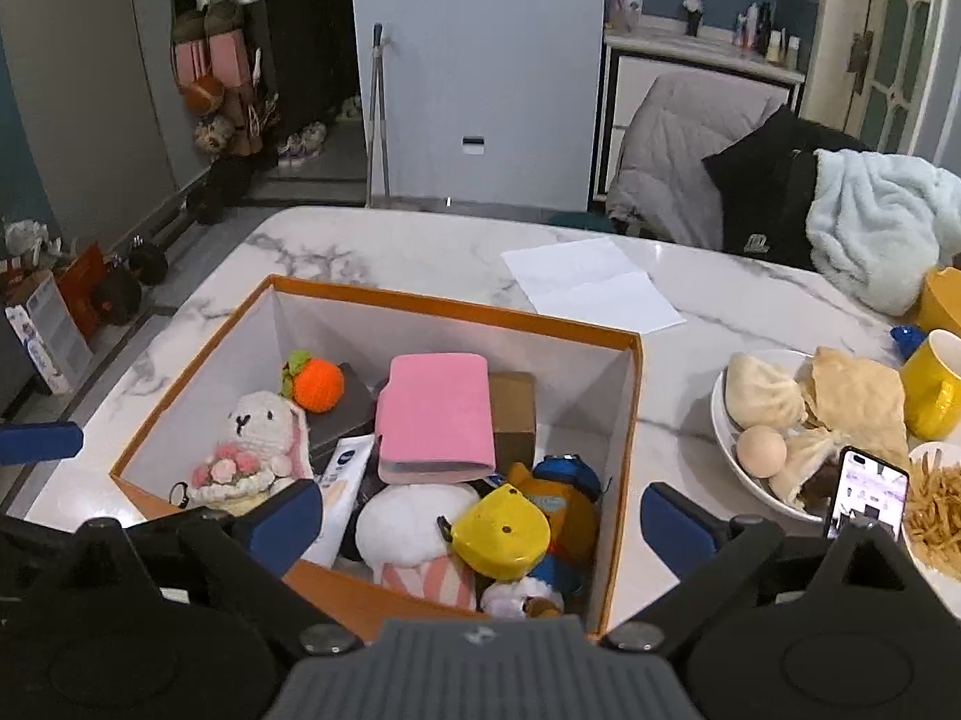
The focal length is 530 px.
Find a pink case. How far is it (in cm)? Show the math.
Location: (435, 406)
Edge pixels: (376, 419), (490, 416)
Apparent size = sqrt((490 - 376)^2 + (419 - 416)^2) = 114 px
True size ≈ 7.8 cm
Distance = focal length * true size / apparent size = 530 * 7.8 / 114 = 36.3 cm
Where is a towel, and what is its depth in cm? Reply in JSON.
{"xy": [887, 219], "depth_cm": 52.7}
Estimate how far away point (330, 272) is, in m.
0.606
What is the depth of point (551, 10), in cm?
147.8
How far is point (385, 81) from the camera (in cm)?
164.7
